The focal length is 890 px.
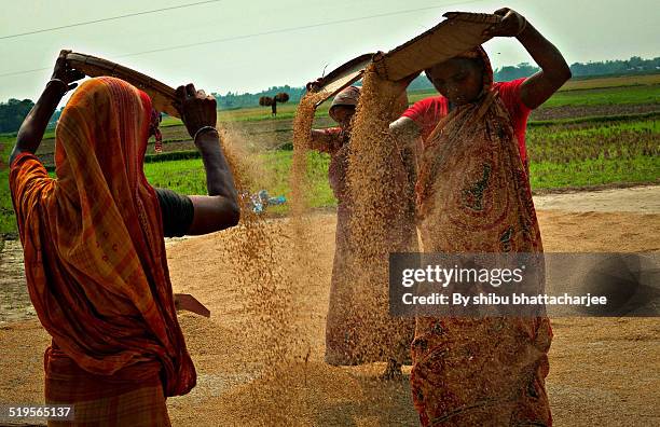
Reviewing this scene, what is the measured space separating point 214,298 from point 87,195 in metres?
6.58

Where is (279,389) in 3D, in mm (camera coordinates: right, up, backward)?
(-298, -1046, -5262)

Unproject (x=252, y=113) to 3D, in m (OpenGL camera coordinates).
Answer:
(-3.66, 4.74, -42.09)

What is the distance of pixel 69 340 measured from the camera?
247cm

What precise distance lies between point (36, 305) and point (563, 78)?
96.7 inches

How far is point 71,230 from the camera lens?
2.42 m

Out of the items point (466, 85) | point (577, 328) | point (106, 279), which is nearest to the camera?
point (106, 279)

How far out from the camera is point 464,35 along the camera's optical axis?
3.70 metres

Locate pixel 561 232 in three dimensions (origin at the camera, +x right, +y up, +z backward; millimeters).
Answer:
(2682, -219, -10281)

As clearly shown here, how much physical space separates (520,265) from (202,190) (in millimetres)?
16255

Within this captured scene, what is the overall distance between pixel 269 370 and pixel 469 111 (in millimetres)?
2261

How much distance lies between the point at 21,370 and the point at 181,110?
175 inches

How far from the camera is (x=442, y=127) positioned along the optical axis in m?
4.07

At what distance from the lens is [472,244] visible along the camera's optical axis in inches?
153

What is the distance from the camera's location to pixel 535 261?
3877 millimetres

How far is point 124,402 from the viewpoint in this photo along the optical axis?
99.1 inches

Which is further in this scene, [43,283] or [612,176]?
[612,176]

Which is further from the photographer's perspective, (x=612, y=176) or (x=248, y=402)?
(x=612, y=176)

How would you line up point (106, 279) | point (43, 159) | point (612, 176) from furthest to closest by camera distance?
point (43, 159)
point (612, 176)
point (106, 279)

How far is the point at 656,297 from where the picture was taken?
7066 millimetres

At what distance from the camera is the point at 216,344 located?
696 cm

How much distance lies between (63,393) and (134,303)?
1.14 ft

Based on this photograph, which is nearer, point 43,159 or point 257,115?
point 43,159
